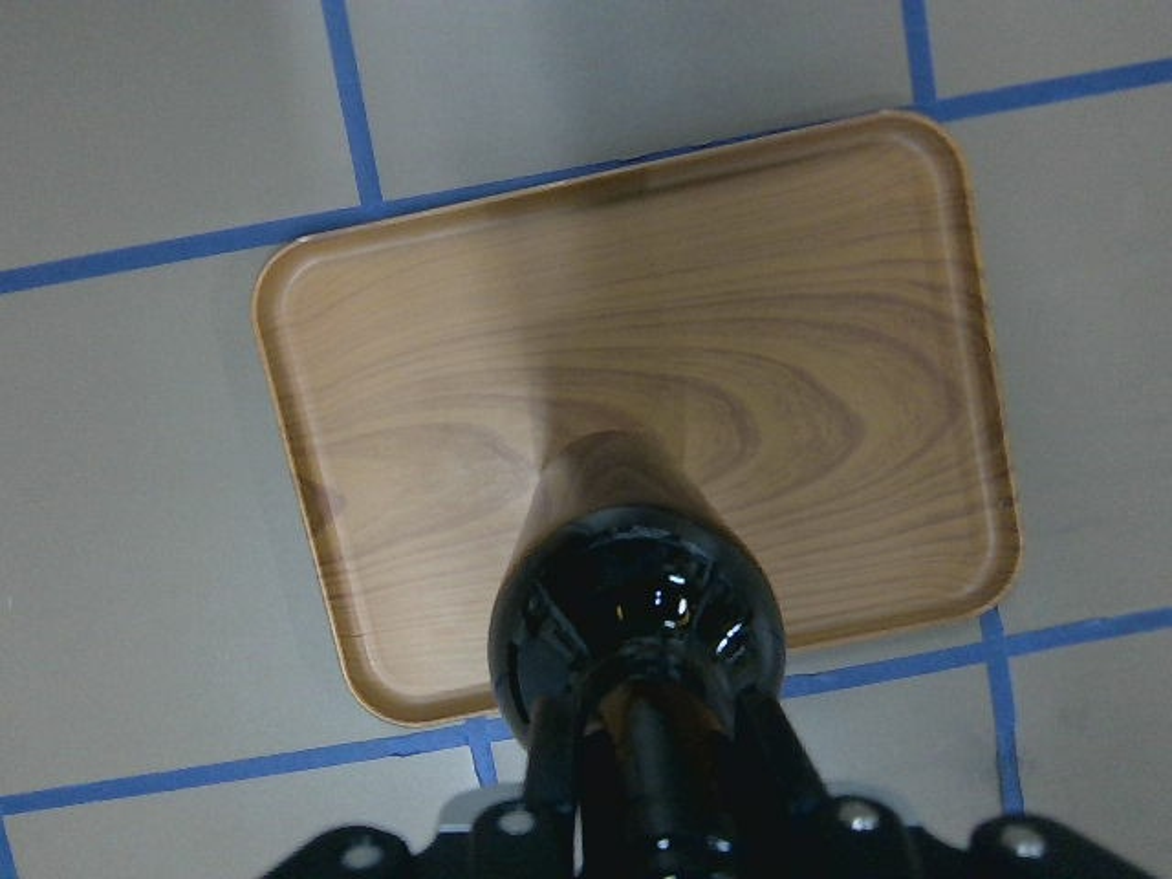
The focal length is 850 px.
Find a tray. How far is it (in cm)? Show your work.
Position in the image: (762, 303)
Edge pixels: (300, 493), (989, 351)
Apparent size = √((989 - 300)² + (493 - 351)²) = 703 px
Real size ≈ 31.3 cm
Distance = focal length × real size / apparent size = 850 × 31.3 / 703 = 37.8 cm
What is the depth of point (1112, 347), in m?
0.375
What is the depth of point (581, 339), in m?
0.375
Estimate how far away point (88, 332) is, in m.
0.378
